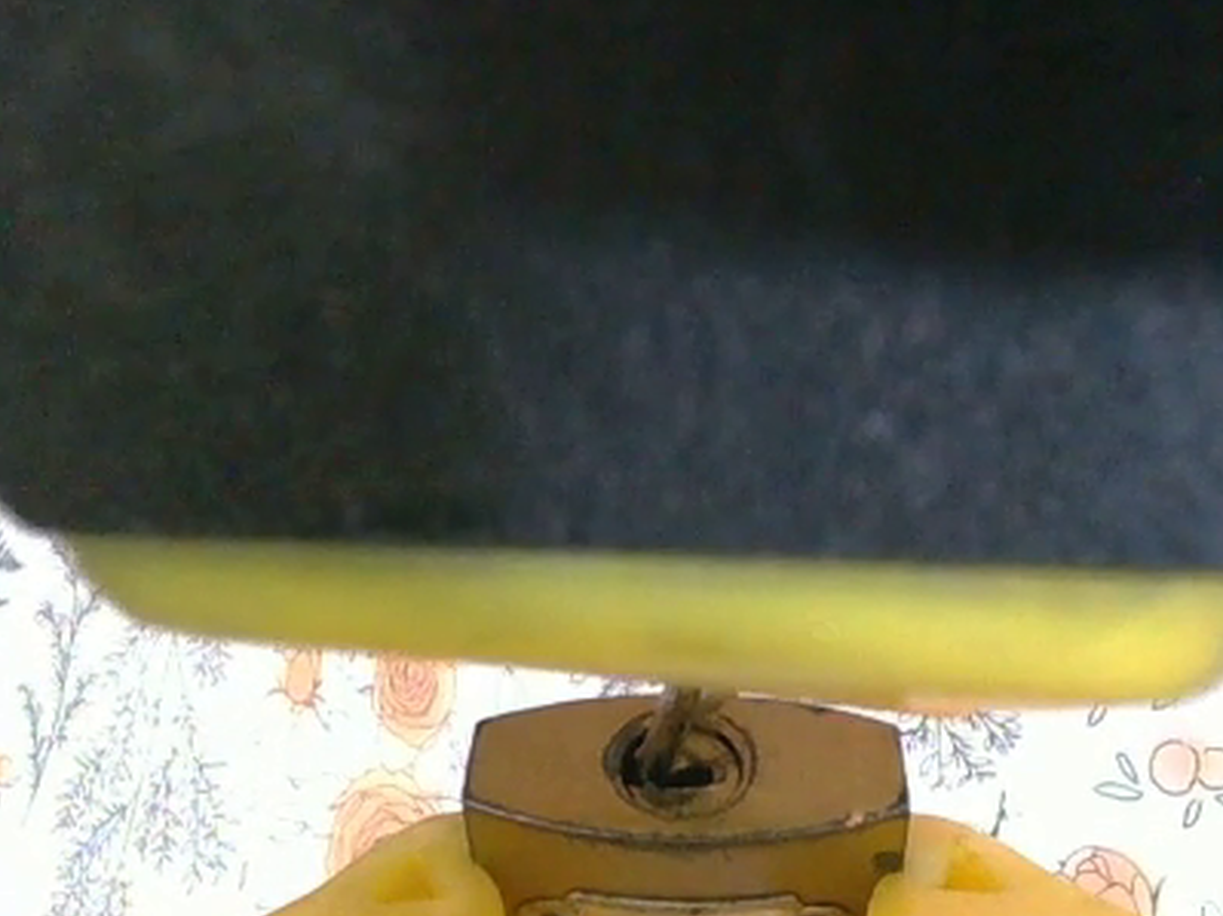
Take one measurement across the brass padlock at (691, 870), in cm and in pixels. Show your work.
True span ≈ 2.8 cm
Edge pixels: (485, 870), (896, 870)
Apparent span = 896 - 485 = 411 px
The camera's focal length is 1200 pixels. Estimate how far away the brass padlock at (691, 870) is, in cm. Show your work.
Distance from the camera = focal length × true span / apparent span = 1200 × 2.8 / 411 = 8.2 cm
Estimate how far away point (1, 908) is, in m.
0.349
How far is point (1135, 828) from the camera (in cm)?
20.1
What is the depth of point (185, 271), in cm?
2.7
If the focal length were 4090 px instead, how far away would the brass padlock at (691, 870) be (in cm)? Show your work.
Distance from the camera = focal length × true span / apparent span = 4090 × 2.8 / 411 = 27.9 cm
